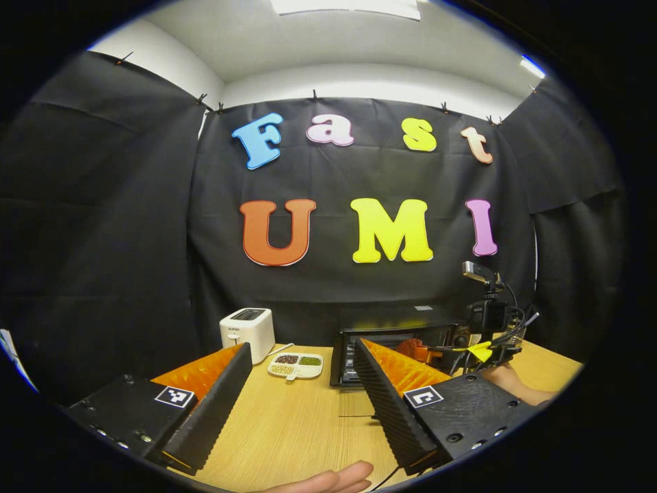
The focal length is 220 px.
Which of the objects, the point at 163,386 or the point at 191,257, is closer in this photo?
the point at 163,386

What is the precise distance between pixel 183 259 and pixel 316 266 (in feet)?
1.693

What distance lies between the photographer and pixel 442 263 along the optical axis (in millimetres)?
792

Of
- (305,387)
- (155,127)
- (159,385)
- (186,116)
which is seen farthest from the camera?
(186,116)

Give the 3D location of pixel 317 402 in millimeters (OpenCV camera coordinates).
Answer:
(-11, 383, 362)

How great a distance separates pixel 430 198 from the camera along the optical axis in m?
0.857

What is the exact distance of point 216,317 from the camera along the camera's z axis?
0.774m

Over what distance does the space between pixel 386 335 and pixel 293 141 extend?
3.116ft

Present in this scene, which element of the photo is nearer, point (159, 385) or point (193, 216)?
point (159, 385)

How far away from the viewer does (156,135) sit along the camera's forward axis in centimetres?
56.2

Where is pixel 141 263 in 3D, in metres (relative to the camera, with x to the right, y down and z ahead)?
(-0.617, 0.061, 0.528)

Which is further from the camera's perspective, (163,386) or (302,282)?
(302,282)

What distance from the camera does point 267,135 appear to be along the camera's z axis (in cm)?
90.2

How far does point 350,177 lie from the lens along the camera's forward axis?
88.3 centimetres

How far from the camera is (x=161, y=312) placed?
57.3cm

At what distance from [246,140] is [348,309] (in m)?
0.969

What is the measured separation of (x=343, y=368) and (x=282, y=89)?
5.233ft

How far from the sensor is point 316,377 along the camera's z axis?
471mm

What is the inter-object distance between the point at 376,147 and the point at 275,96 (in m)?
0.756

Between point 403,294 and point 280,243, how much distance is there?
0.513m

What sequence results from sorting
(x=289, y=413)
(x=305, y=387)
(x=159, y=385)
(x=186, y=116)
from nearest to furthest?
(x=159, y=385)
(x=289, y=413)
(x=305, y=387)
(x=186, y=116)

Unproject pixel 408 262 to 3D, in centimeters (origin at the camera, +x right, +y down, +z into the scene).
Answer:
(30.6, 6.8, 79.6)

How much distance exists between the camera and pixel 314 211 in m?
0.845
